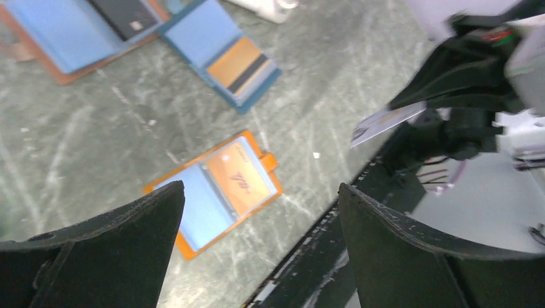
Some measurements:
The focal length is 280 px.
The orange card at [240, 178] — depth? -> 14.6 inches.
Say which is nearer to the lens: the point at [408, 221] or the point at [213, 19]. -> The point at [408, 221] sits closer.
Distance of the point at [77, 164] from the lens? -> Close to 12.2 inches.
